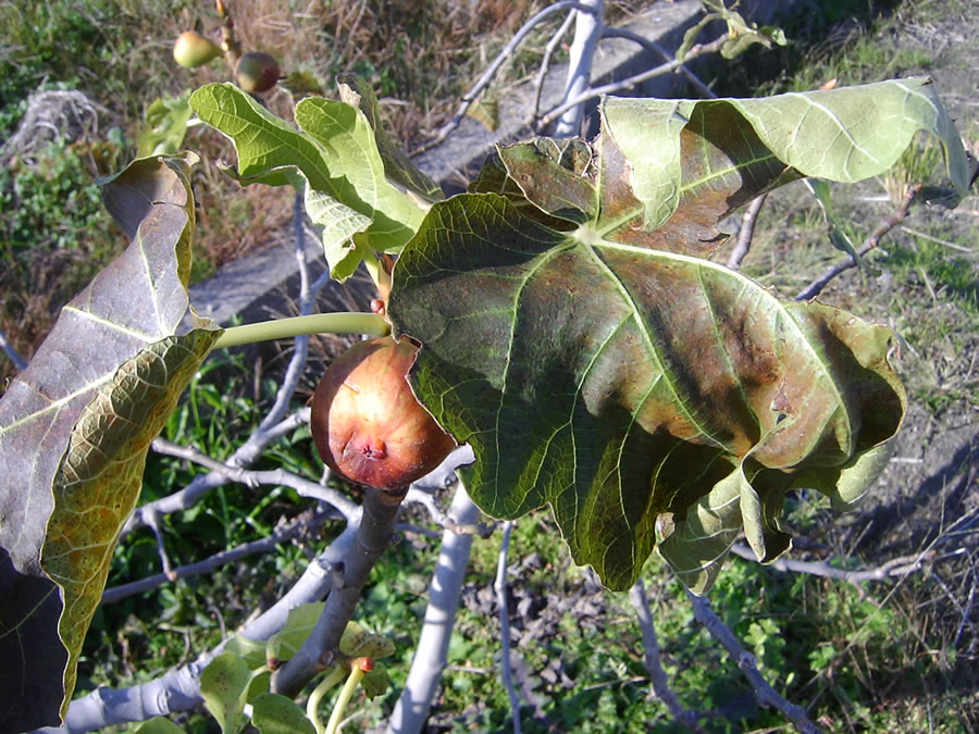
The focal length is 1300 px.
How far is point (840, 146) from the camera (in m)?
0.34
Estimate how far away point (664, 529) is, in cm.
41.5
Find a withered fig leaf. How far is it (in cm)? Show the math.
Pixel: (658, 327)
Edge pixels: (471, 484), (937, 97)
Size in the image = sqrt((937 - 471)^2 + (484 - 97)^2) = 606 px
Physical size: about 18.0 cm
Distance = focal length * physical size / size in the image = 1300 * 18.0 / 606 = 38.6 cm
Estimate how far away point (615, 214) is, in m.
0.40
